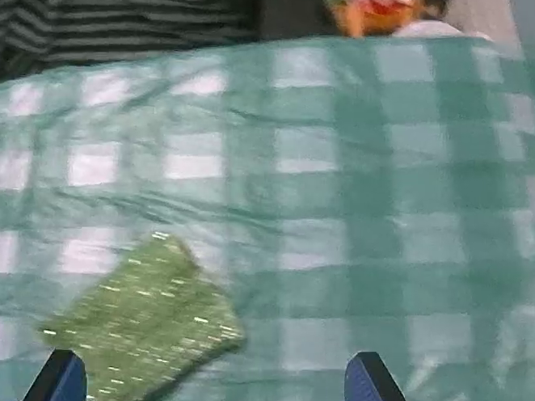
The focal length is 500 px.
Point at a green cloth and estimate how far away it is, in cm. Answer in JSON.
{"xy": [153, 320], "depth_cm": 27.7}
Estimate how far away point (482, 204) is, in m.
0.266
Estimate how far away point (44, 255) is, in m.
0.318
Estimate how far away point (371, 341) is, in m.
0.261
